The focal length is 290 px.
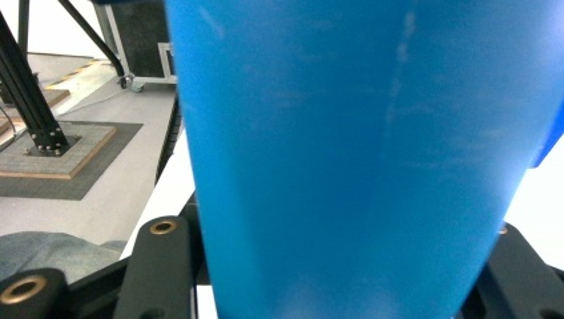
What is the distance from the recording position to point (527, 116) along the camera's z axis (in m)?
0.044

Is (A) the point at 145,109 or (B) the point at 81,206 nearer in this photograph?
(B) the point at 81,206

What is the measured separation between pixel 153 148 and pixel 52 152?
0.446 meters

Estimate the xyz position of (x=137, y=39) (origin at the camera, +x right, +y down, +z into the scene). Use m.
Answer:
(-0.851, -0.710, 1.700)

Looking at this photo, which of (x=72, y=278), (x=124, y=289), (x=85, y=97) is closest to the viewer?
(x=124, y=289)

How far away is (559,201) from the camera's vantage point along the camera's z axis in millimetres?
260

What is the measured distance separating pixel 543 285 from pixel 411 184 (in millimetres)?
44

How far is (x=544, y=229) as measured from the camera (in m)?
0.234

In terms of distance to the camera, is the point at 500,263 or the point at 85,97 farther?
the point at 85,97

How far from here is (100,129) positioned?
156.0cm

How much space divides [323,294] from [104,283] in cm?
5.6

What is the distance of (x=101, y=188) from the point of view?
1240 mm

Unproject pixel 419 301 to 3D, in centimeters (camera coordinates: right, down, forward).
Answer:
(3.2, 3.3, 6.6)

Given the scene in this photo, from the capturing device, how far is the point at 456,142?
44mm

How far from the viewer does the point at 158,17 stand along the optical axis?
1616 mm

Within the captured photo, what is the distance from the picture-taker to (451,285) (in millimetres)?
64

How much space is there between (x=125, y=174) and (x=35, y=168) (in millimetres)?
389

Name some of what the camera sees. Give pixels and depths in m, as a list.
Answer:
- blue wall (359, 160): 0.046 m
